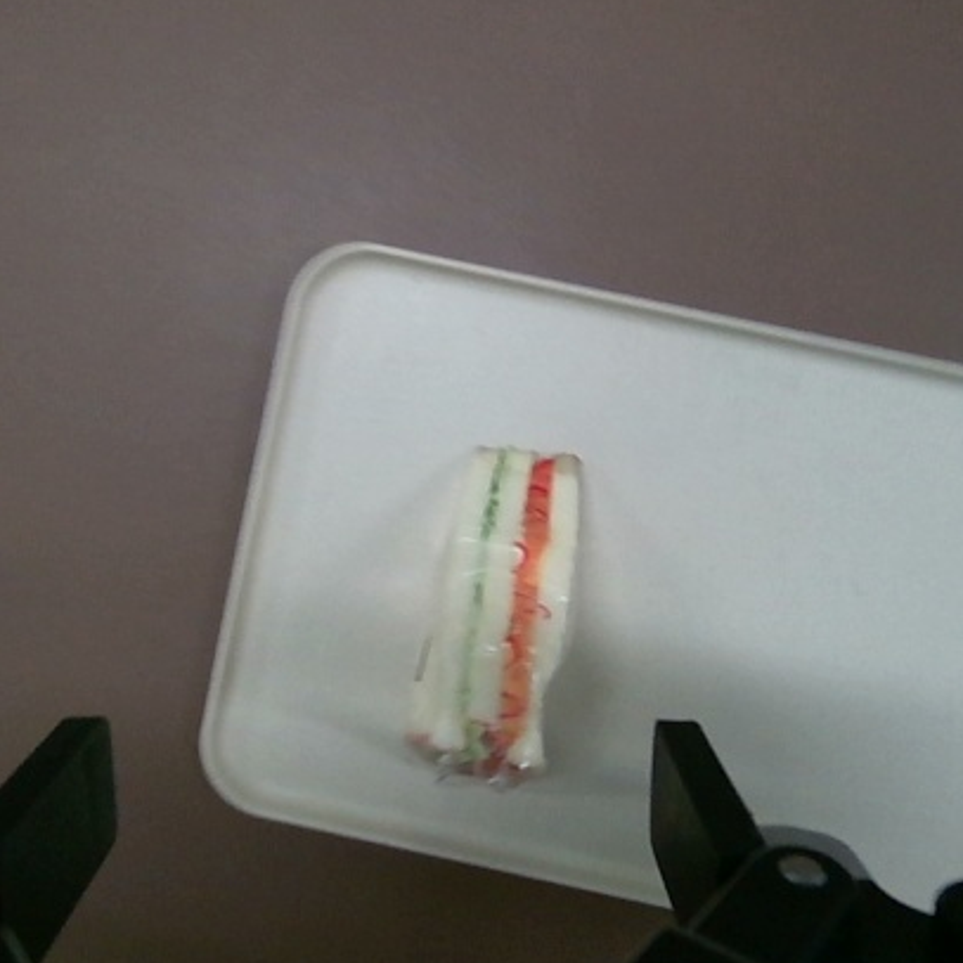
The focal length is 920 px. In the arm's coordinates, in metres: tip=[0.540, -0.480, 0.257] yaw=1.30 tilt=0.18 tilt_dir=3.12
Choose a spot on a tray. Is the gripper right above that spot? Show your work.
Tray: pixel (831, 569)
Where the gripper would land: (450, 568)
Offset right in the picture ≈ 0.169 m
Offset up in the picture ≈ -0.006 m
Picture right, in the arm's axes = (cos(yaw), sin(yaw)) = (cos(1.30), sin(1.30)) = (0.267, 0.964)
Picture up, in the arm's axes = (-sin(yaw), cos(yaw)) = (-0.964, 0.267)
Move = offset right * picture right + offset up * picture up = 0.169 * (0.267, 0.964) + (-0.006) * (-0.964, 0.267) = (0.051, 0.161) m
Target = tip + move = (0.540, -0.480) + (0.051, 0.161) = (0.591, -0.319) m
Distance to move = sqrt(0.051^2 + 0.161^2) = 0.169 m
Lined up (within 0.02 m)? 0.169 >= 0.02, so no
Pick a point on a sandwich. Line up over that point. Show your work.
Sandwich: pixel (502, 614)
Where the gripper would land: (450, 568)
Offset right in the picture ≈ 0.022 m
Offset up in the picture ≈ -0.015 m
Picture right, in the arm's axes = (cos(yaw), sin(yaw)) = (cos(1.30), sin(1.30)) = (0.267, 0.964)
Picture up, in the arm's axes = (-sin(yaw), cos(yaw)) = (-0.964, 0.267)
Move = offset right * picture right + offset up * picture up = 0.022 * (0.267, 0.964) + (-0.015) * (-0.964, 0.267) = (0.020, 0.017) m
Target = tip + move = (0.540, -0.480) + (0.020, 0.017) = (0.560, -0.463) m
Distance to move = sqrt(0.020^2 + 0.017^2) = 0.026 m
Lined up before the move (within 0.02 m)? 0.026 >= 0.02, so no
